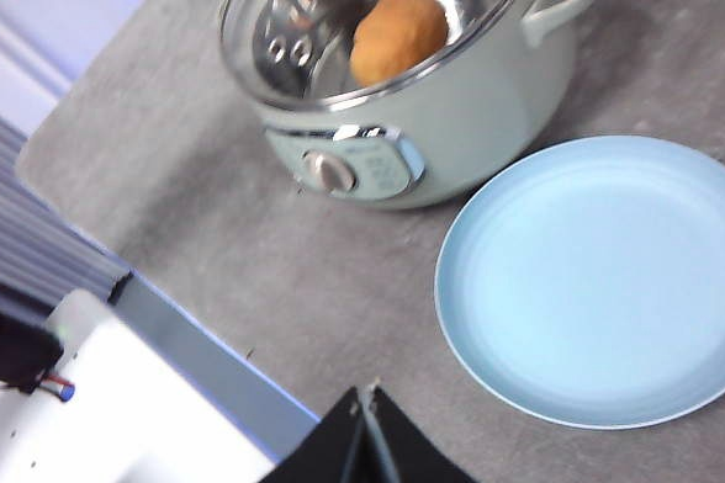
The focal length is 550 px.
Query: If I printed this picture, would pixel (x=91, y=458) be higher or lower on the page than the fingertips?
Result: lower
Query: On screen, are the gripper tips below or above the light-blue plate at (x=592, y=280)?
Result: below
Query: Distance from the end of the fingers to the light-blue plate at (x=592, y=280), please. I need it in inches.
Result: 10.9 inches
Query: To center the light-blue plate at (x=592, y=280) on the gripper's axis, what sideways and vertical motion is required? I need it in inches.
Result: 5.9 inches right / 2.0 inches down
